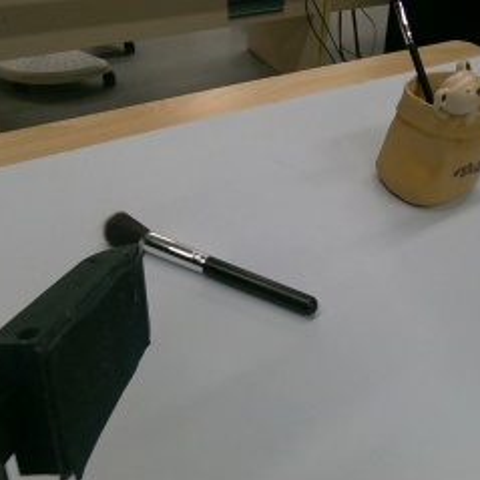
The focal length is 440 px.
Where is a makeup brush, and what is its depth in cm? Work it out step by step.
Pixel: (125, 231)
Opposite edges: (105, 224), (316, 301)
Apparent size = √((316 − 105)² + (301 − 224)²) = 225 px
Physical size ≈ 14.5 cm
Distance = focal length × physical size ÷ apparent size = 440 × 14.5 ÷ 225 = 28.4 cm
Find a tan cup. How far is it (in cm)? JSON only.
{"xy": [436, 147], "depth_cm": 30.2}
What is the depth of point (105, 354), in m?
0.08
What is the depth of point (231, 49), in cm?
211.8
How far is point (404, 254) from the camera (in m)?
0.30
